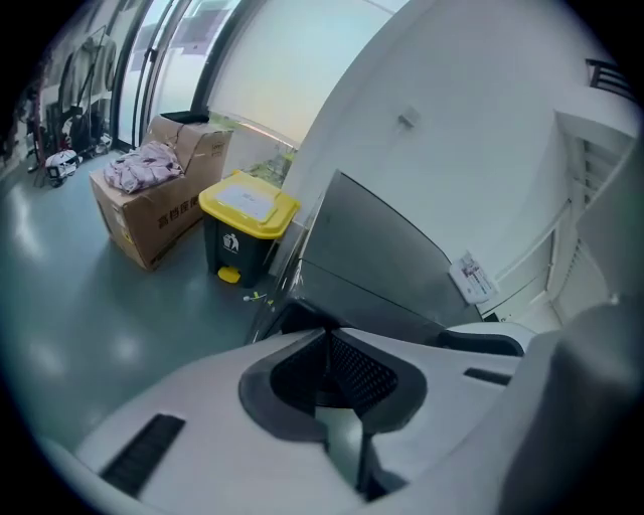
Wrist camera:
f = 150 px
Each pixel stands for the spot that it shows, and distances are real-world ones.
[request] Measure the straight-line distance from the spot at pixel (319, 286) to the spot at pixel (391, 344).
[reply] 66 millimetres
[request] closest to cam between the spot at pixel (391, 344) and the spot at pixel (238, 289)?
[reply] The spot at pixel (391, 344)
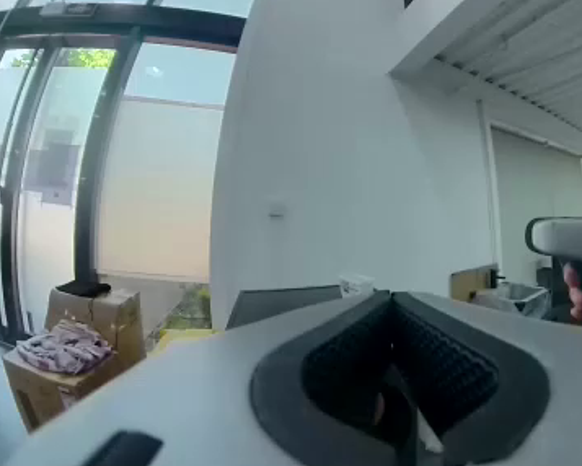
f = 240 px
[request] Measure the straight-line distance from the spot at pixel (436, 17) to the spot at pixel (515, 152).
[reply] 2082 millimetres
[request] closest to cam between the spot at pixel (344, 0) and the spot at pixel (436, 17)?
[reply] The spot at pixel (436, 17)
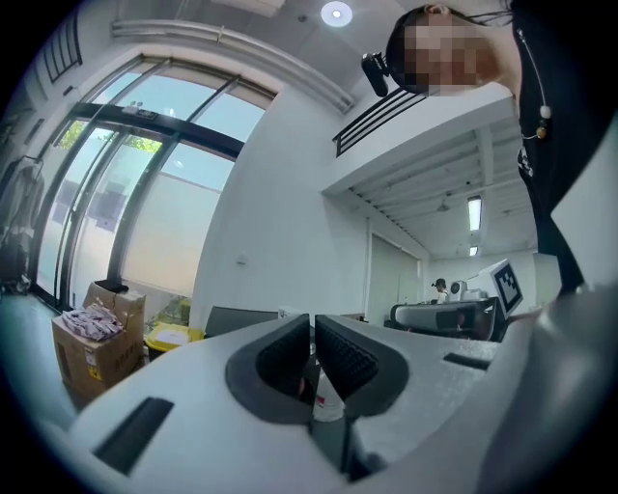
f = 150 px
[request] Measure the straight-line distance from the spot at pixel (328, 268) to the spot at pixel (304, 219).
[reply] 702 millimetres
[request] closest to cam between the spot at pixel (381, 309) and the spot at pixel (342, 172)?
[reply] The spot at pixel (342, 172)
